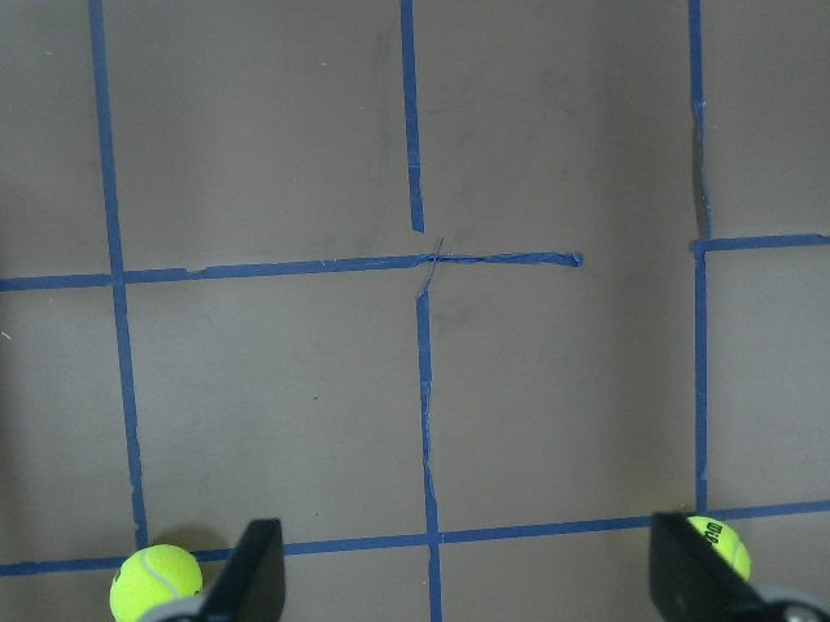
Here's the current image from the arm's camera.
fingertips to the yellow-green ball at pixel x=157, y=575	0.387 m
